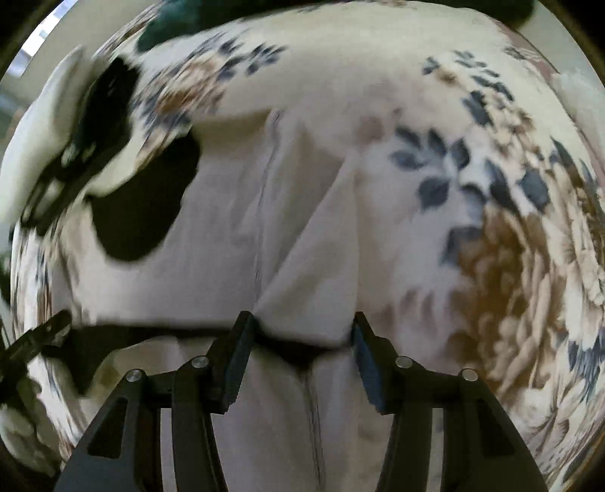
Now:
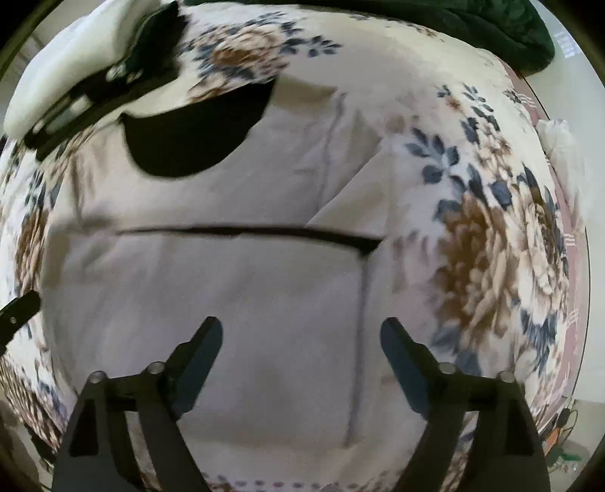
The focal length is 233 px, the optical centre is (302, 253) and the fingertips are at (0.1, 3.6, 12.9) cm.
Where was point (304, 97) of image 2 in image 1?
[234, 136]
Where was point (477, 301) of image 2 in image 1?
[509, 360]
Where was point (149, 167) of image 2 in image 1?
[112, 251]
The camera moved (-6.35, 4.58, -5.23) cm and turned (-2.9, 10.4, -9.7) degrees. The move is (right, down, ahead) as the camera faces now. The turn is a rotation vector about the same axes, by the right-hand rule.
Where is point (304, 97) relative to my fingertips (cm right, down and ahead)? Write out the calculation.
Match in image 1: (234, 136)
Lens distortion: significant, but it mostly cancels in the depth
Corrected for the turn = (234, 136) rotated by (2.9, -10.4, 9.7) degrees = (207, 98)
Shift in x = 207 − 304 = -97 px
Pixels from centre = 207 − 302 = -95 px
Depth = (focal length × move right − pixels from centre × move ahead) ÷ shift = (233 × (-6.35) − (-95) × (-5.23)) ÷ (-97) = (-1479.55 − 496.85) ÷ (-97) = -1976.4 ÷ (-97) = 20.4 cm
Right of the camera ≈ 0.1 cm
Down from the camera ≈ -16.3 cm
Offset = (right, down, depth) − fingertips = (0.1, -16.3, 20.4) − (0.1, 3.6, 12.9) = (0.0, -19.9, 7.5) cm
Would the fingertips close on that exact spot? no
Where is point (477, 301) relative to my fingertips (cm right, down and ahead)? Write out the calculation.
Match in image 1: (509, 360)
Lens distortion: too large to triangulate
Depth ≈ 18.6 cm
Right of the camera ≈ 18.0 cm
Down from the camera ≈ 4.9 cm
Offset = (right, down, depth) − fingertips = (18.0, 4.9, 18.6) − (0.1, 3.6, 12.9) = (17.9, 1.3, 5.7) cm
Would the fingertips close on that exact spot? no
